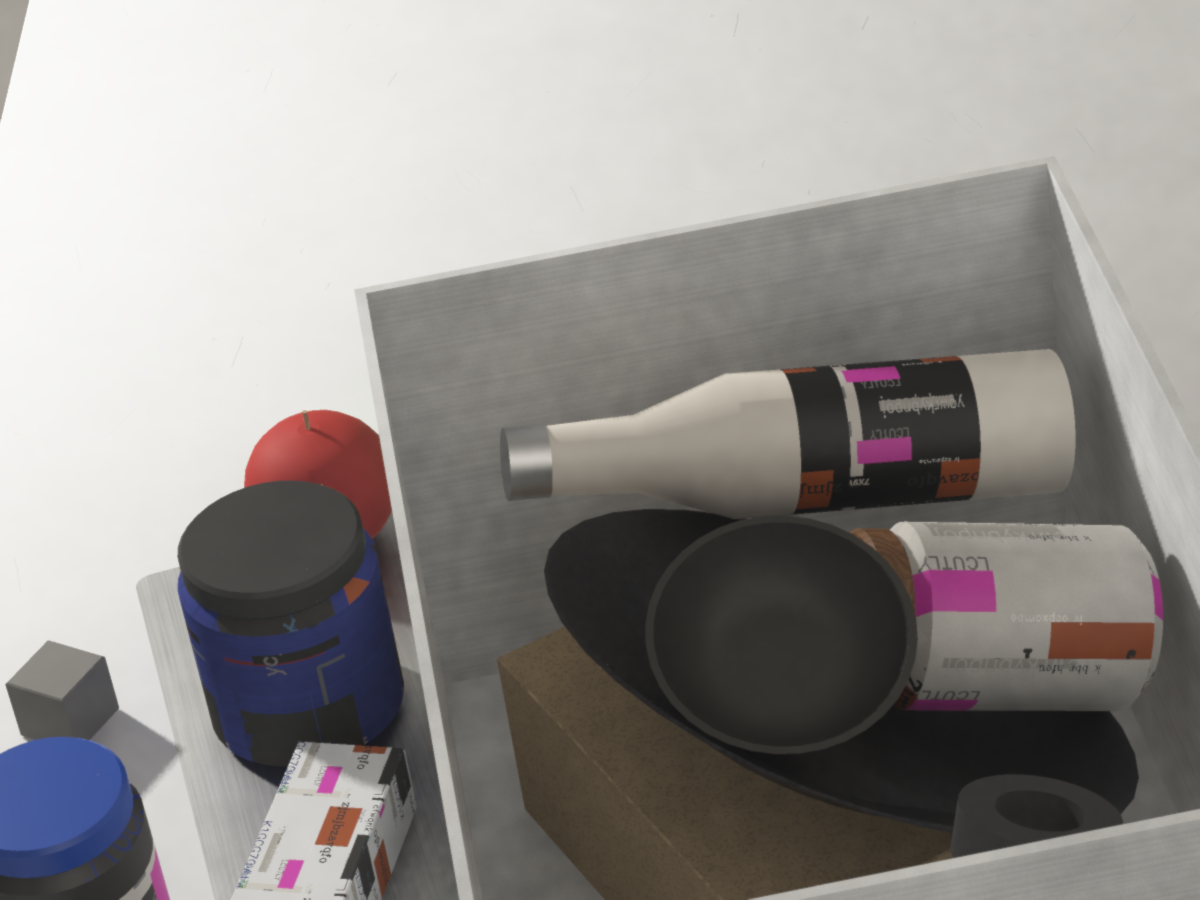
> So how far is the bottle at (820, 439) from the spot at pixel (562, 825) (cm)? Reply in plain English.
~20cm
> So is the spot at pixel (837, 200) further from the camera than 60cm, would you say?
Yes.
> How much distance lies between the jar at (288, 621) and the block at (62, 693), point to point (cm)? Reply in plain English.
roughly 13cm
